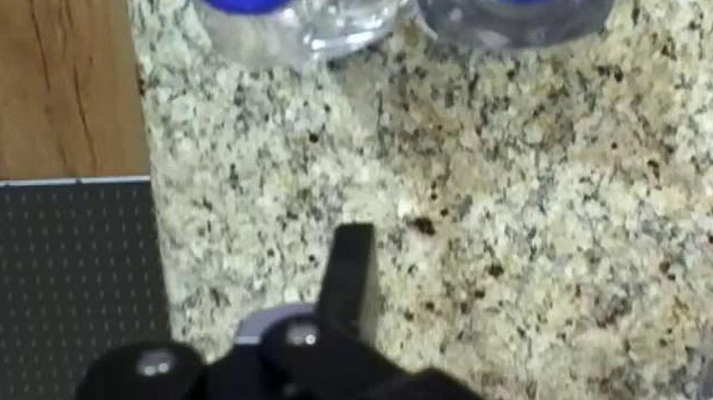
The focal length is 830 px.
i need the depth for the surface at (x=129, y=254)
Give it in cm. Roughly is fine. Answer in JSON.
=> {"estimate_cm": 137}
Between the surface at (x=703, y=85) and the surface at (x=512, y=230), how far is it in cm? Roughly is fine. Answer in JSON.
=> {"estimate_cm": 11}
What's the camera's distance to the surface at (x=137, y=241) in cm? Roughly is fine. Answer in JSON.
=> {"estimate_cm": 136}
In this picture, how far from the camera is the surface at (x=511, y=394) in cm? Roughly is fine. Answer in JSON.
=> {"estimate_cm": 42}
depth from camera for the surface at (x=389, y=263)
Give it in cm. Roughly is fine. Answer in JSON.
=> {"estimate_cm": 41}
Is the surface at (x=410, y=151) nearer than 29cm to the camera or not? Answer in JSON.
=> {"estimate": false}
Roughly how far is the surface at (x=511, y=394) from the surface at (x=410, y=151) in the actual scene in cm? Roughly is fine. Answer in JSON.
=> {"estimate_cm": 14}
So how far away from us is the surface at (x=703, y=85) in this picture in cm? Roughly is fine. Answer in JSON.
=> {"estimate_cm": 36}
